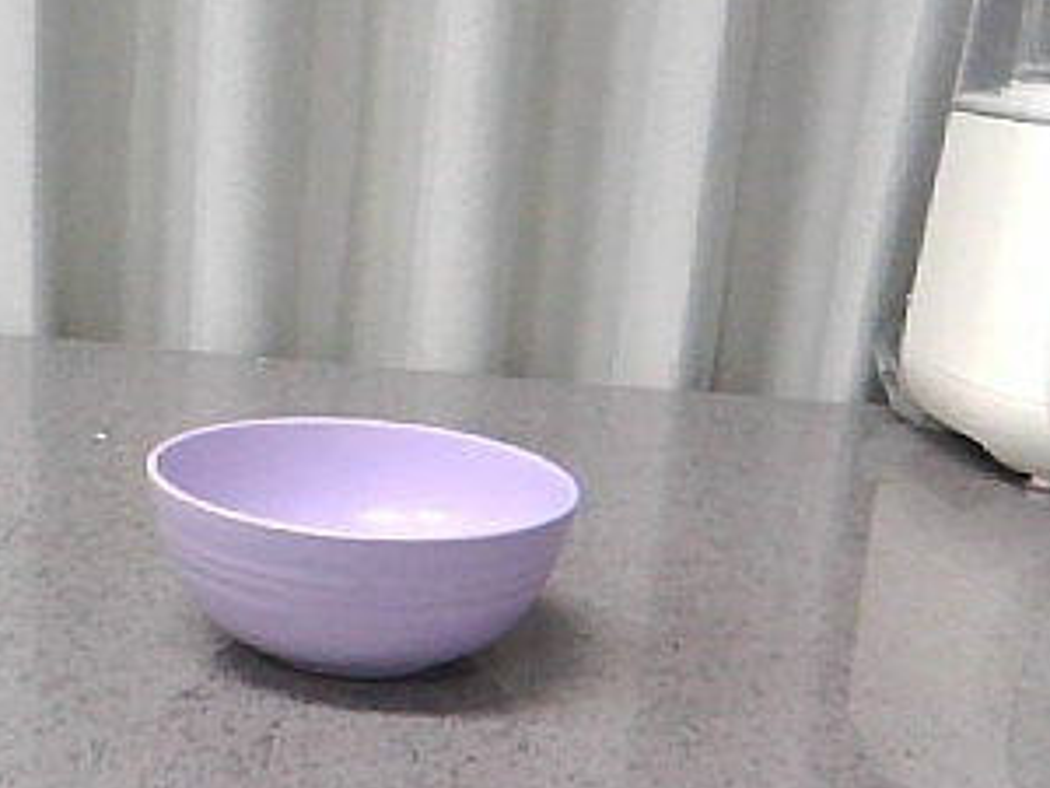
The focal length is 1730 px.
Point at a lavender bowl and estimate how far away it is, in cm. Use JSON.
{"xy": [348, 544], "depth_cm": 47.5}
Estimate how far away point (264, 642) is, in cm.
51.2
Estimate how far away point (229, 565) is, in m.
0.493
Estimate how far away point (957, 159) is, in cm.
86.0
